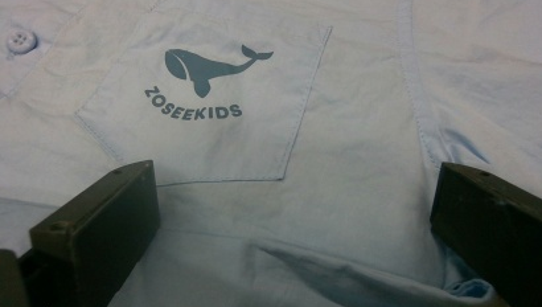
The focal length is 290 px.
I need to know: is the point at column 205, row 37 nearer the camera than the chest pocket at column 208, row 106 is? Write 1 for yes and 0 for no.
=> 0
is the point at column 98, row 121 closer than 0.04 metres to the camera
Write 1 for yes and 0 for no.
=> 0
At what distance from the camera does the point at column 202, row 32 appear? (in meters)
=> about 0.132 metres
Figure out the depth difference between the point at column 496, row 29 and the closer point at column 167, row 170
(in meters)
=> about 0.048 metres
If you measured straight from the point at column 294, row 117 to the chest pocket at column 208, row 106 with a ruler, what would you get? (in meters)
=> about 0.032 metres
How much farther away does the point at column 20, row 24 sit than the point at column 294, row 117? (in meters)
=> about 0.029 metres
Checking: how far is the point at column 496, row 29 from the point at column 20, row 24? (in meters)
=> about 0.222 metres
